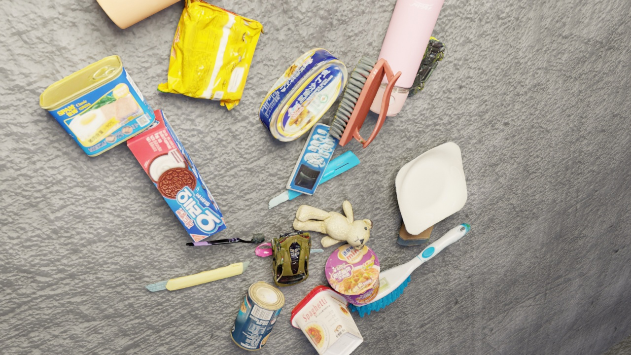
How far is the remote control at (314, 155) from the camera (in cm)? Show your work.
Edges: (328, 125), (298, 191)
Real size across the line of sight ≈ 12.2 cm
Size in pixels = sqrt((328 - 298)^2 + (191 - 125)^2) = 72 px
Focal length ≈ 450 px
Distance from the camera = focal length * real size / size in pixels = 450 * 12.2 / 72 = 76.2 cm
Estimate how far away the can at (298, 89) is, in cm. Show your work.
Edges: (336, 57), (269, 131)
Real size across the line of sight ≈ 14.8 cm
Size in pixels = sqrt((336 - 269)^2 + (131 - 57)^2) = 100 px
Distance from the camera = focal length * real size / size in pixels = 450 * 14.8 / 100 = 66.6 cm
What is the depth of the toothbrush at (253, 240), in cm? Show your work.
Edges: (186, 243), (264, 239)
Real size across the line of sight ≈ 12.9 cm
Size in pixels = sqrt((264 - 186)^2 + (243 - 239)^2) = 78 px
Distance from the camera = focal length * real size / size in pixels = 450 * 12.9 / 78 = 74.4 cm
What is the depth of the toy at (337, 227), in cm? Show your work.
Edges: (293, 221), (372, 225)
Real size across the line of sight ≈ 14.7 cm
Size in pixels = sqrt((372 - 293)^2 + (225 - 221)^2) = 79 px
Distance from the camera = focal length * real size / size in pixels = 450 * 14.7 / 79 = 83.7 cm
